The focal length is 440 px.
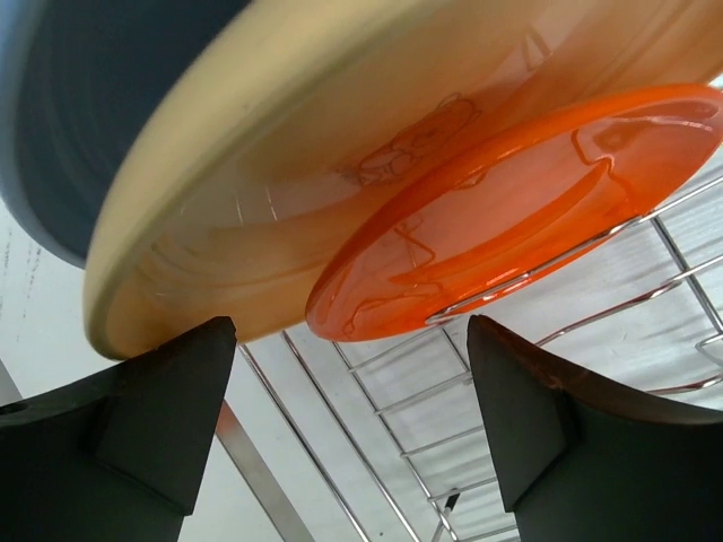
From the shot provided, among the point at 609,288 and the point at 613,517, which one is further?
the point at 609,288

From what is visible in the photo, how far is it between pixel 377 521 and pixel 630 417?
0.28 meters

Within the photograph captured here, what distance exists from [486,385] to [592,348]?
0.14 metres

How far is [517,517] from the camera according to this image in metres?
0.10

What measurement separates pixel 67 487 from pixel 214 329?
67 mm

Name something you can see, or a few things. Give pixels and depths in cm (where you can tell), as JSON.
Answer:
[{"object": "orange plate", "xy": [508, 216]}, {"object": "tan plate", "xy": [284, 192]}, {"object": "dish rack", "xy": [373, 434], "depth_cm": 28.9}]

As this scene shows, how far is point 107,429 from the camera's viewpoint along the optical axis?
0.08 meters

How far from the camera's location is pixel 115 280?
80 millimetres

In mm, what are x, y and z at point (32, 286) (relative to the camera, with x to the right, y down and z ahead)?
(-281, 7, 370)

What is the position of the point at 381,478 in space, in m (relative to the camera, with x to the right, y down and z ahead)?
(0.011, 0.135, 0.295)

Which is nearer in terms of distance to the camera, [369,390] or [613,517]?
[613,517]

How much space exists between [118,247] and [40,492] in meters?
0.04

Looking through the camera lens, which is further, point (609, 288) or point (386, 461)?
point (386, 461)

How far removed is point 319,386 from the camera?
11.56 inches

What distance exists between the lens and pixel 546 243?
0.621ft

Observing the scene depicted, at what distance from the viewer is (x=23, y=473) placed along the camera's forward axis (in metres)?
0.06

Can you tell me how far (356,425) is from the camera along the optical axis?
11.50 inches

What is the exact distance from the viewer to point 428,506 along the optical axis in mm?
288
